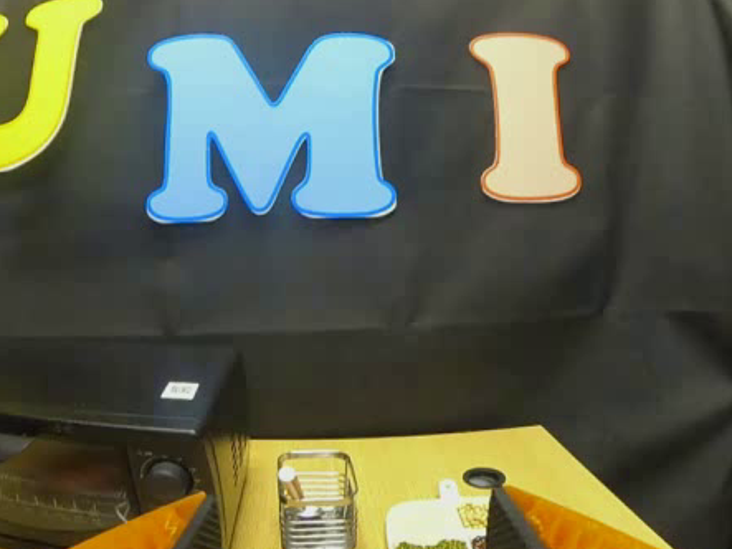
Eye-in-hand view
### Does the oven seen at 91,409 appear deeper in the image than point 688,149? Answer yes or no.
no

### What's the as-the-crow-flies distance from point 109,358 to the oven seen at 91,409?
14.5 cm

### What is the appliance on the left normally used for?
Heating or toasting food

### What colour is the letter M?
The letter M is light blue with a darker blue outline.

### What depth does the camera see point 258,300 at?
70.6 cm

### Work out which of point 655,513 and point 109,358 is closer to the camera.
point 109,358

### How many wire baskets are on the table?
Just one

